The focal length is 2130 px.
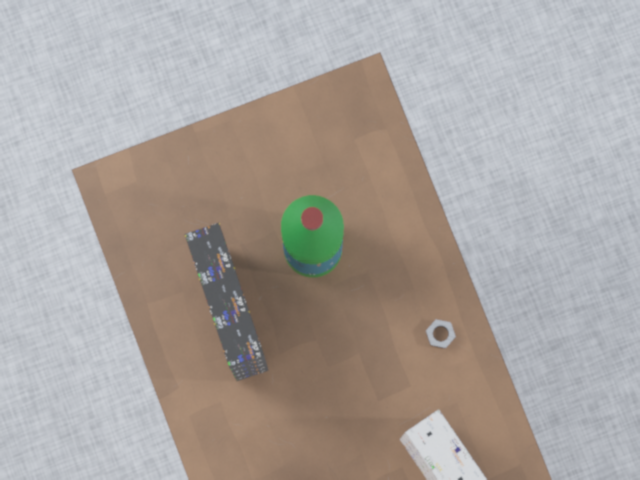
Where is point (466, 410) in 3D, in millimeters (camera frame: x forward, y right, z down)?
(3165, 217, 253)

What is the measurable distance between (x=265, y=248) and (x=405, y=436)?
386 mm

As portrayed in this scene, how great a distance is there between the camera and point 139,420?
4017 millimetres

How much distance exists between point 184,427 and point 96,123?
108.5 cm

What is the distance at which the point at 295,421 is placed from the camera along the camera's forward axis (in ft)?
10.377

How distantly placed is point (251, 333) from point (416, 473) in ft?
1.333

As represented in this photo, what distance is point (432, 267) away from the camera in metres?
3.195

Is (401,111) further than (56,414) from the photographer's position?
No

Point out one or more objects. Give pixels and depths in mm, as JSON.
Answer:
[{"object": "nut", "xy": [446, 327], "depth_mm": 3162}]

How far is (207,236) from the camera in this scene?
2.922 metres

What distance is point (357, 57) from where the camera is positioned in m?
4.114

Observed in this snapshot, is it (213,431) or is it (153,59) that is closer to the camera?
(213,431)

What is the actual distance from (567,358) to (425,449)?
3.741 ft

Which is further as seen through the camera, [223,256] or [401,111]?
[401,111]

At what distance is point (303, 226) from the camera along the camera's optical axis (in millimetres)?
2906

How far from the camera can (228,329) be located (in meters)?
2.904

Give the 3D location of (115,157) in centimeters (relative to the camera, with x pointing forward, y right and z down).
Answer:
(321.8, -30.9, -12.4)

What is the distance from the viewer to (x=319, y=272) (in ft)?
10.300
